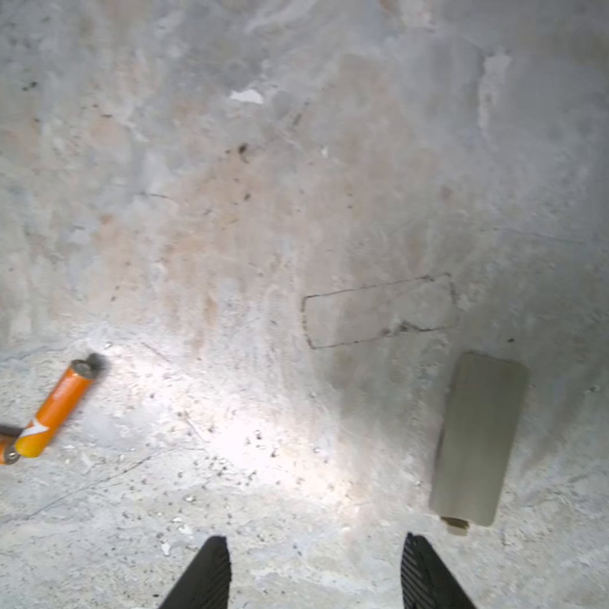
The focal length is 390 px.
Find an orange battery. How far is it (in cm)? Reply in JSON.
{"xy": [63, 398], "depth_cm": 14.8}
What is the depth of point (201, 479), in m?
0.16
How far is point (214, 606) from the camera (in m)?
0.08
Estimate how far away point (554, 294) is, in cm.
13.3
